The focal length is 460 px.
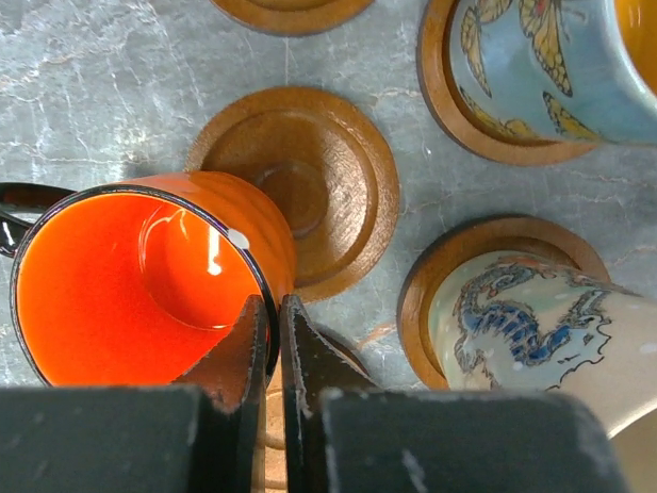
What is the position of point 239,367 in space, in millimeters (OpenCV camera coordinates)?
(-17, 23, 85)

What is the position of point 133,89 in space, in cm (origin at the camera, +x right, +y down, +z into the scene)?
(-9.7, -7.8, 22.0)

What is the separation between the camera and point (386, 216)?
0.761 feet

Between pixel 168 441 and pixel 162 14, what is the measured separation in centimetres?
23.2

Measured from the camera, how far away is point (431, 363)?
0.833 feet

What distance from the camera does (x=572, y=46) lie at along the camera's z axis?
0.124m

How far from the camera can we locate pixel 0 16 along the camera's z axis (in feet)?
0.682

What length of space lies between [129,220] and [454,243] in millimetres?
156

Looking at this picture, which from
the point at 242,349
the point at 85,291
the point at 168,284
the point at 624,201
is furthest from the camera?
the point at 624,201

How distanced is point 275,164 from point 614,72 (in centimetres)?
14.5

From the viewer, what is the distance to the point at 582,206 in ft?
0.815

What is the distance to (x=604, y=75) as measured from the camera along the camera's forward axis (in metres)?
0.119

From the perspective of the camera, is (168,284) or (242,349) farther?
(168,284)

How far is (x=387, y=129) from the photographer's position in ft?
0.764

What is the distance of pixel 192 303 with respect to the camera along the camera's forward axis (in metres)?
0.198

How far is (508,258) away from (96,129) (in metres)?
0.212

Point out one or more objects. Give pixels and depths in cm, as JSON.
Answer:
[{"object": "blue butterfly cup", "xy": [555, 68], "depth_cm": 13.5}, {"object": "orange cup", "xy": [140, 281], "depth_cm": 19.1}, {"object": "bare brown coaster", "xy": [310, 185], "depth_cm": 23.0}, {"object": "cream patterned cup", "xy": [555, 324], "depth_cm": 15.2}]

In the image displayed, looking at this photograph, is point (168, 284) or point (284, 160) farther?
point (284, 160)
